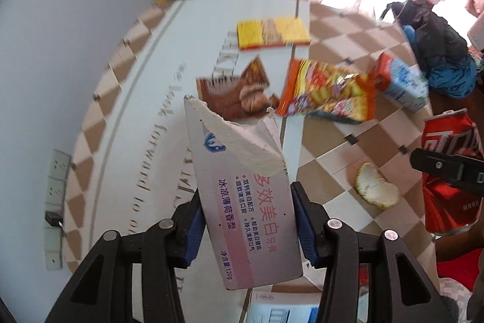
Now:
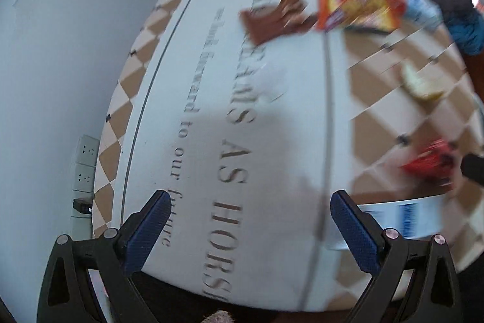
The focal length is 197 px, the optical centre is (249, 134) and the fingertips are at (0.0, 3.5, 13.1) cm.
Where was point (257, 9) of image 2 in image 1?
[217, 79]
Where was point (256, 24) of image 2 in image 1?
[211, 102]
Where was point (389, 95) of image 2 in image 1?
[337, 198]
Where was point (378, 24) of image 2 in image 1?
[348, 113]
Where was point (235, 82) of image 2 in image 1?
[182, 169]
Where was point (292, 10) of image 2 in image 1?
[251, 91]
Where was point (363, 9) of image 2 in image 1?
[334, 98]
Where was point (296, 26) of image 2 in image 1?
[253, 112]
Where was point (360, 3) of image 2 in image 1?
[332, 93]
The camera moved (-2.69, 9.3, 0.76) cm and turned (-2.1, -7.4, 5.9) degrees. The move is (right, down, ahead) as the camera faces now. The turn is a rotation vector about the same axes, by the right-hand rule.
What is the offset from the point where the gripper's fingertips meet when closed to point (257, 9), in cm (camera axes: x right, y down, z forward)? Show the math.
Same point in image 1: (217, 79)
Lens distortion: too large to triangulate
Depth by eye: about 21.6 cm
Right of the camera: about 1.0 cm
Down from the camera: about -16.0 cm
From the fingertips = (right, down, depth) - fingertips = (1.0, -16.0, 21.6) - (0.0, 3.5, 13.1) = (1.0, -19.5, 8.5) cm
Between the fingers? no
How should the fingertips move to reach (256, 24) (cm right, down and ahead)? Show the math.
Same point in image 1: (211, 102)
Lens distortion: too large to triangulate
Depth by eye: about 21.4 cm
Right of the camera: about 0.9 cm
Down from the camera: about -13.4 cm
From the fingertips = (right, down, depth) - fingertips = (0.9, -13.4, 21.4) - (0.0, 3.5, 13.1) = (0.9, -16.9, 8.3) cm
Between the fingers? no
